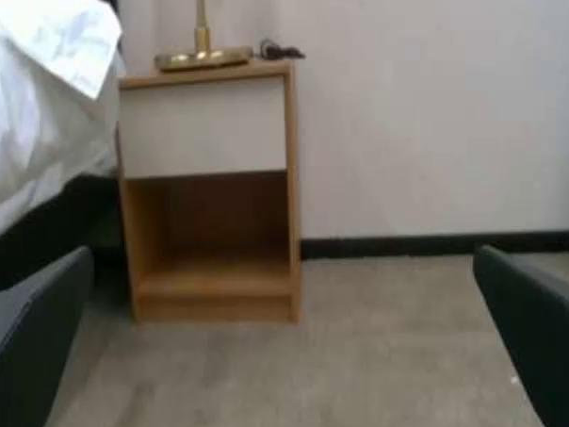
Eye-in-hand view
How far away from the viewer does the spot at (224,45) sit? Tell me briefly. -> From the lens, the spot at (224,45) is about 1.274m away.
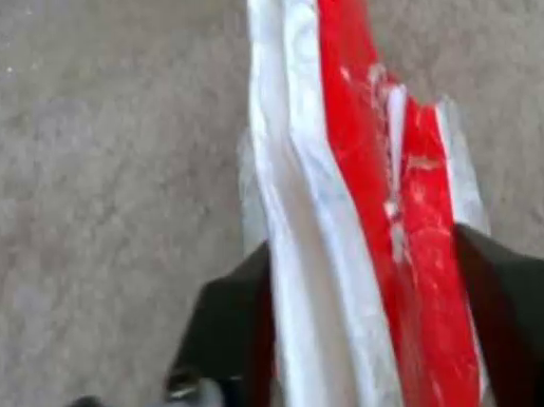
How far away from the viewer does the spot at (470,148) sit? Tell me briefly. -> From the lens, the spot at (470,148) is about 0.180m away.
